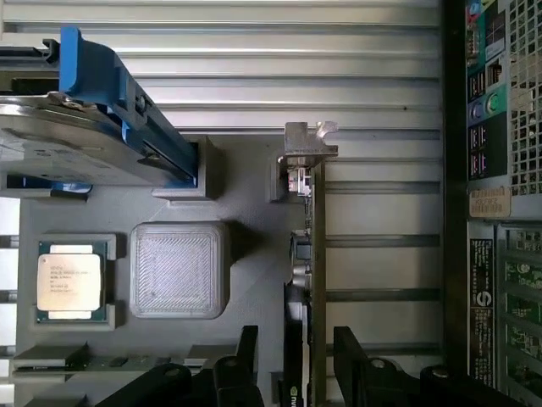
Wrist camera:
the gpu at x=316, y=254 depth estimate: 168 millimeters
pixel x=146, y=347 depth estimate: 232 millimeters
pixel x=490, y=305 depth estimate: 225 millimeters
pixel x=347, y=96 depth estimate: 250 millimeters
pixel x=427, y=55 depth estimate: 251 millimeters
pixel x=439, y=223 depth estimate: 243 millimeters
